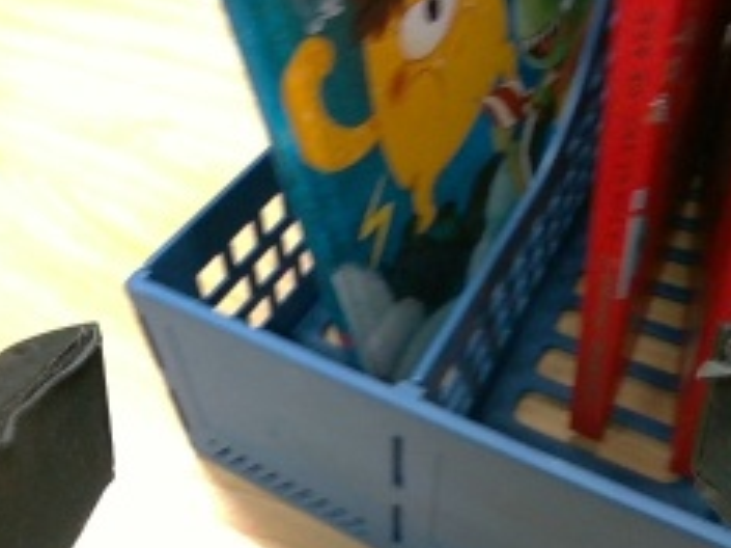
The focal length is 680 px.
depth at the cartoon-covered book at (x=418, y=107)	0.207 metres.
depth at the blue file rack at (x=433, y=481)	0.164 metres.
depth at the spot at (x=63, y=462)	0.078 metres.
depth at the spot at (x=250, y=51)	0.156 metres.
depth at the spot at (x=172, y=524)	0.224 metres.
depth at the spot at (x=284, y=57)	0.160 metres.
